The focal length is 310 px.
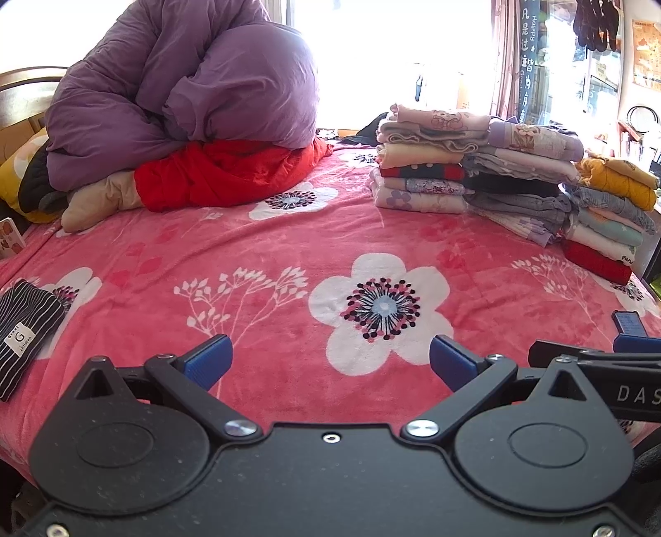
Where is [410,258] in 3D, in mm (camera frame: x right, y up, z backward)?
(132, 13, -514)

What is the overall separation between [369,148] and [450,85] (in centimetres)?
252.4

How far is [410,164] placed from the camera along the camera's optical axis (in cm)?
60.9

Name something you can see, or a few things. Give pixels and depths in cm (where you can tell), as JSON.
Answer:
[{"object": "folded black-and-white striped garment", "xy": [25, 331]}, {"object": "big purple duvet", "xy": [182, 83], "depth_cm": 58.8}, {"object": "beige pillow", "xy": [99, 203], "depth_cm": 58.8}, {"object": "pink flowered blanket", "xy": [289, 248], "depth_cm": 53.1}]

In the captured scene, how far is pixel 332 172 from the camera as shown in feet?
2.87

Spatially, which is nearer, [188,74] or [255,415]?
[255,415]

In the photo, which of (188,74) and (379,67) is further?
(379,67)

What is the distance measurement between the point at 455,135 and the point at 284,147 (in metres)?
0.42

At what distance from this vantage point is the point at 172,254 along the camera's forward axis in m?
0.51

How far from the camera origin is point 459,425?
0.06m

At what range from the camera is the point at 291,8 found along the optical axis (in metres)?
1.57

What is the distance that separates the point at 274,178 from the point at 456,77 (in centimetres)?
317.9

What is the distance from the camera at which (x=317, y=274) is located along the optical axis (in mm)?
478

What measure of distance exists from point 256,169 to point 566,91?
6.789ft

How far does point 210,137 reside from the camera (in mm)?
679

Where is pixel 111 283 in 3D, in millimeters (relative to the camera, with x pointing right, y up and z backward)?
(-380, -30, -432)

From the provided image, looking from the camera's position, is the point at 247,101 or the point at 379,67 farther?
the point at 379,67

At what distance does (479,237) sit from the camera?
57.4 centimetres
